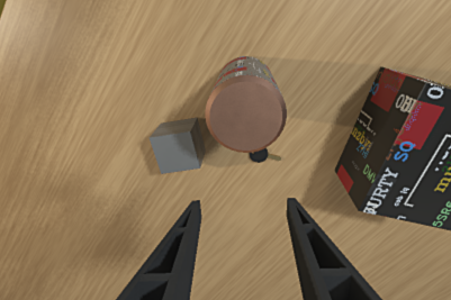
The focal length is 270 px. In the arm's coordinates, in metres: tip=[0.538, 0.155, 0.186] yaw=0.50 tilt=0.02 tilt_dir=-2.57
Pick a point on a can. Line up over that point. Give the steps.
Can: at (245, 107)
Where the gripper would land: (244, 114)
Gap right in the image ≈ 0.001 m
Gap up in the image ≈ 0.005 m
Image right, in the arm's axes = (cos(yaw), sin(yaw)) = (cos(0.50), sin(0.50)) = (0.878, 0.479)
Image up, in the arm's axes = (-sin(yaw), cos(yaw)) = (-0.479, 0.878)
Move = gap right × image right + gap up × image up = 0.001 × (0.878, 0.479) + 0.005 × (-0.479, 0.878) = (-0.002, 0.005) m
New position = tip + move = (0.538, 0.155) + (-0.002, 0.005) = (0.536, 0.160) m
Length of the move = √((-0.002)² + 0.005²) = 0.005 m
Lined up before the move (within 0.02 m)? 0.005 < 0.02, so yes
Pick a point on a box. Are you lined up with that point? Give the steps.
Box: at (427, 150)
Where the gripper would land: (244, 114)
Gap right in the image ≈ 0.177 m
Gap up in the image ≈ -0.052 m
Image right, in the arm's axes = (cos(yaw), sin(yaw)) = (cos(0.50), sin(0.50)) = (0.878, 0.479)
Image up, in the arm's axes = (-sin(yaw), cos(yaw)) = (-0.479, 0.878)
Move = gap right × image right + gap up × image up = 0.177 × (0.878, 0.479) + (-0.052) × (-0.479, 0.878) = (0.180, 0.039) m
New position = tip + move = (0.538, 0.155) + (0.180, 0.039) = (0.718, 0.194) m
Length of the move = √(0.180² + 0.039²) = 0.184 m
Lined up (within 0.02 m)? 0.184 ≥ 0.02, so no
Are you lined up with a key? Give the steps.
Key: at (263, 156)
Where the gripper would land: (244, 114)
Gap right in the image ≈ 0.023 m
Gap up in the image ≈ -0.100 m
Image right, in the arm's axes = (cos(yaw), sin(yaw)) = (cos(0.50), sin(0.50)) = (0.878, 0.479)
Image up, in the arm's axes = (-sin(yaw), cos(yaw)) = (-0.479, 0.878)
Move = gap right × image right + gap up × image up = 0.023 × (0.878, 0.479) + (-0.100) × (-0.479, 0.878) = (0.068, -0.077) m
New position = tip + move = (0.538, 0.155) + (0.068, -0.077) = (0.606, 0.078) m
Length of the move = √(0.068² + (-0.077)²) = 0.103 m
Lined up (within 0.02 m)? 0.103 ≥ 0.02, so no
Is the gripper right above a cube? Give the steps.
Cube: at (178, 145)
Where the gripper would land: (244, 114)
Gap right in the image ≈ -0.077 m
Gap up in the image ≈ -0.060 m
Image right, in the arm's axes = (cos(yaw), sin(yaw)) = (cos(0.50), sin(0.50)) = (0.878, 0.479)
Image up, in the arm's axes = (-sin(yaw), cos(yaw)) = (-0.479, 0.878)
Move = gap right × image right + gap up × image up = -0.077 × (0.878, 0.479) + (-0.060) × (-0.479, 0.878) = (-0.039, -0.090) m
New position = tip + move = (0.538, 0.155) + (-0.039, -0.090) = (0.499, 0.065) m
Length of the move = √((-0.039)² + (-0.090)²) = 0.098 m
Lined up (within 0.02 m)? 0.098 ≥ 0.02, so no
